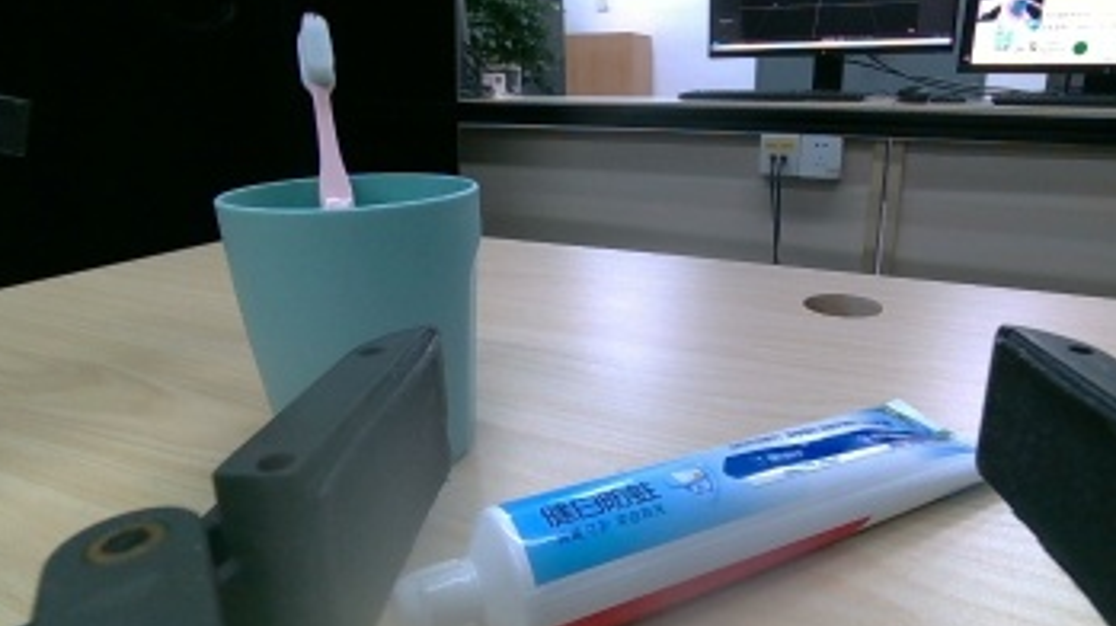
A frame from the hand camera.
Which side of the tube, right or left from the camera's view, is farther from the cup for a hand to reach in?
right
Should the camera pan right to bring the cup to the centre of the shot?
no
